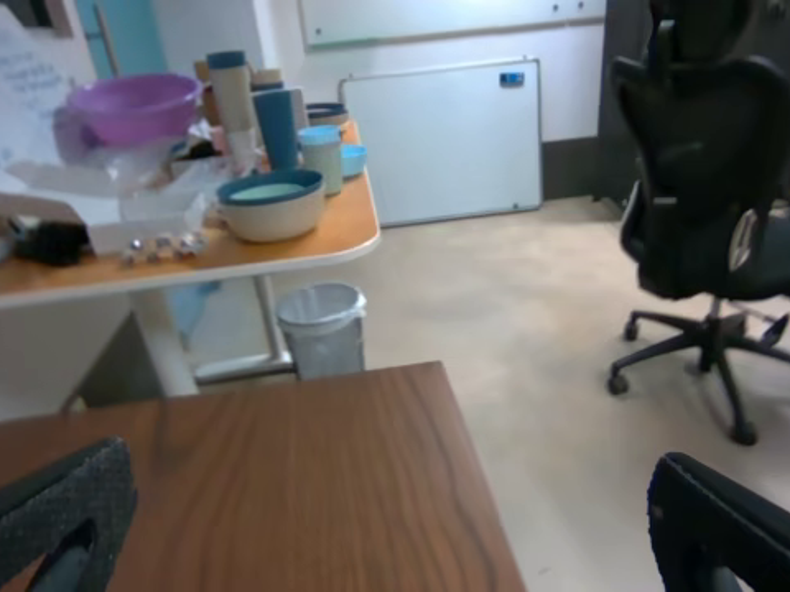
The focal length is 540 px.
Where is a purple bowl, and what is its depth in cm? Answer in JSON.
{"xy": [135, 107], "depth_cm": 125.3}
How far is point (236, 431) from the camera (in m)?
0.455
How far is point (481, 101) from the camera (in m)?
2.885
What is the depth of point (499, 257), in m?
2.512
